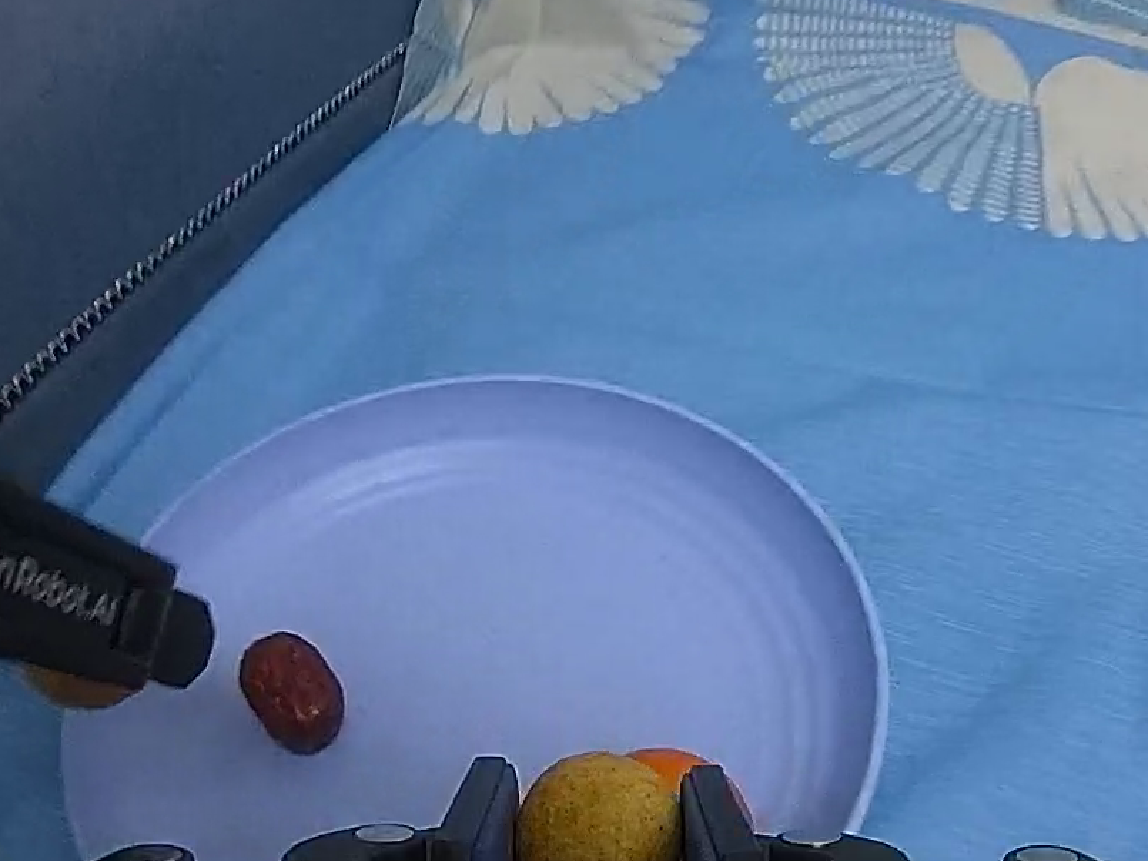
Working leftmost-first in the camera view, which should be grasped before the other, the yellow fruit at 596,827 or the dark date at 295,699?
the dark date
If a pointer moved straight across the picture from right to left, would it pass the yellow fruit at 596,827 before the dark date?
yes
